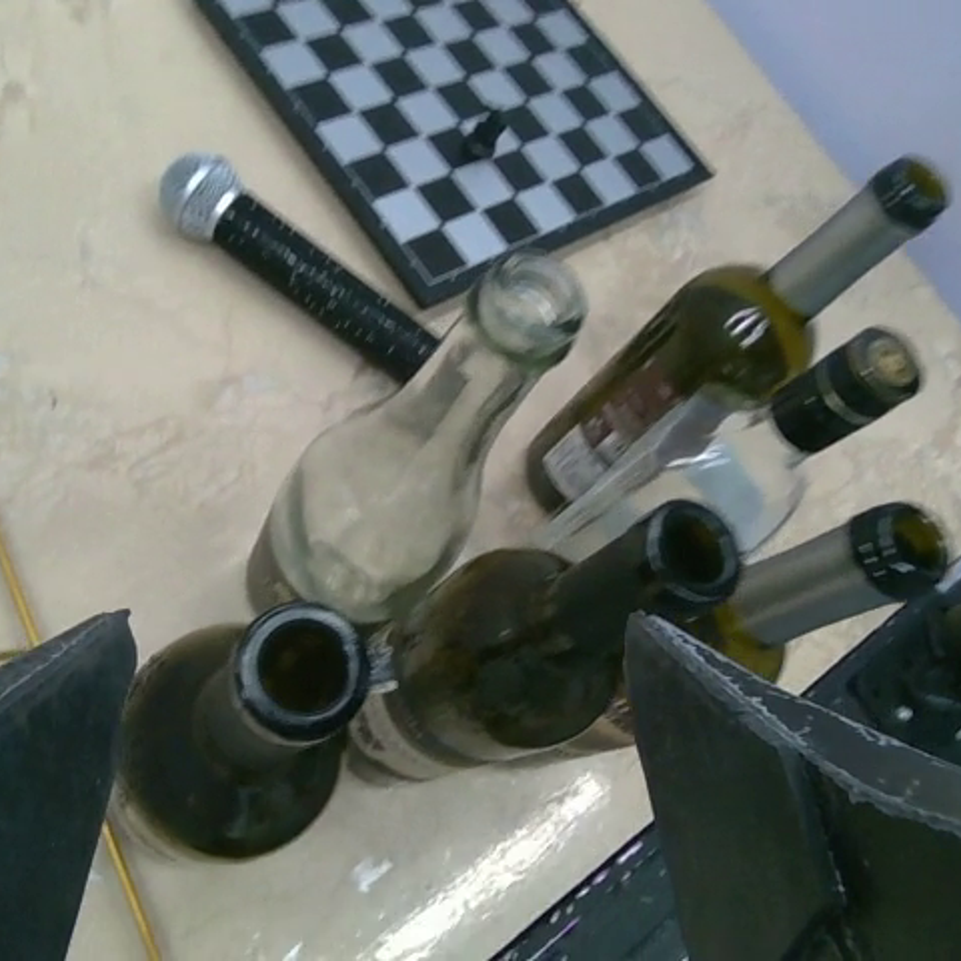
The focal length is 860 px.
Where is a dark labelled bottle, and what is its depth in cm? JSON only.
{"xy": [501, 649], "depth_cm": 29.2}
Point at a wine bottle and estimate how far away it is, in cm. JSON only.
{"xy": [725, 341], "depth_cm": 39.2}
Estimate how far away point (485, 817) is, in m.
0.470
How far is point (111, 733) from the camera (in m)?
0.135
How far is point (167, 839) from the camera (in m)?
0.257
